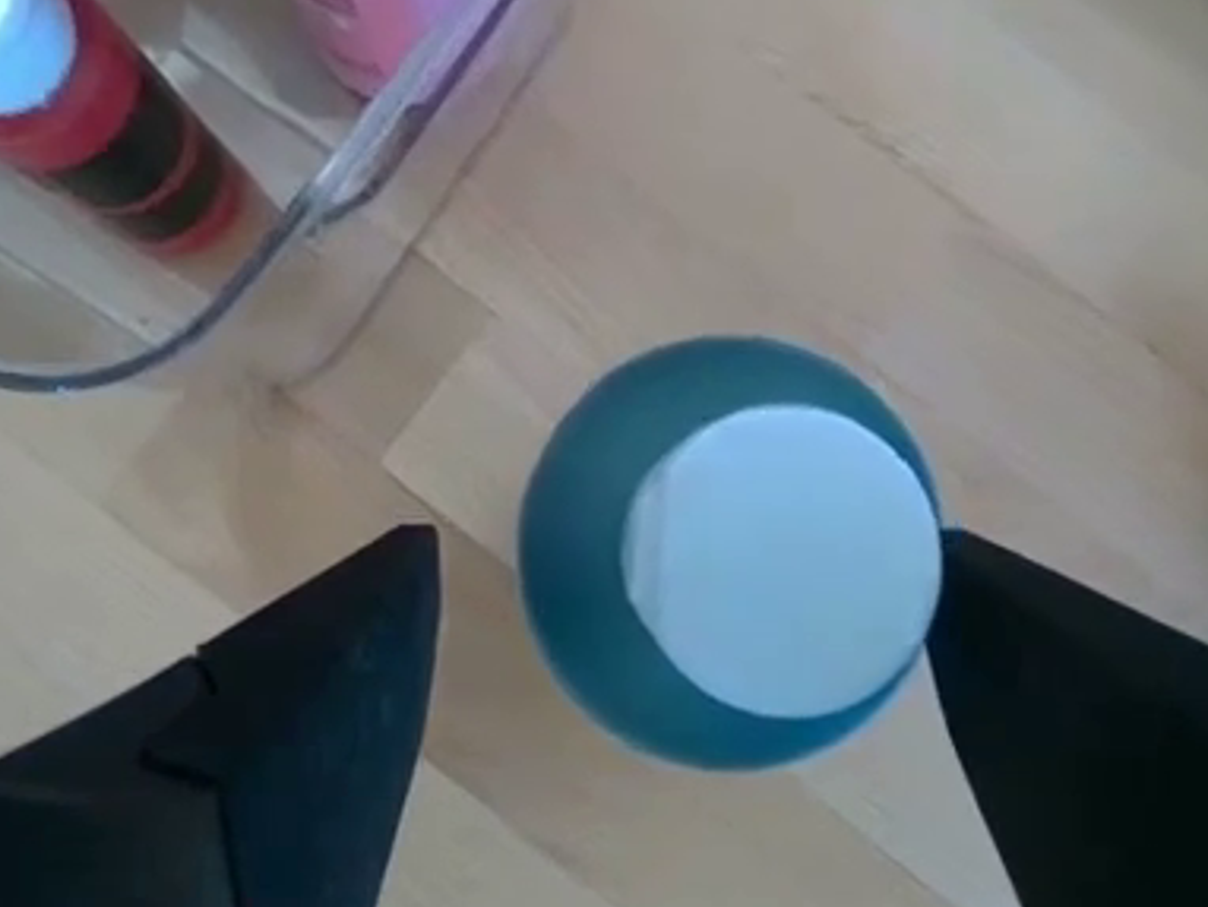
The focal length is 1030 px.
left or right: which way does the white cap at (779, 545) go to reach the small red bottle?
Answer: Left
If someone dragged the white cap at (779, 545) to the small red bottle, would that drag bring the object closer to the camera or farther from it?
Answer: Farther
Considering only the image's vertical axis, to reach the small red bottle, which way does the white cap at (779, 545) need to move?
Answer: Up
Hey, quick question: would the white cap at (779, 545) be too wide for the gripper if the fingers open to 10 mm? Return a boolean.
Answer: True
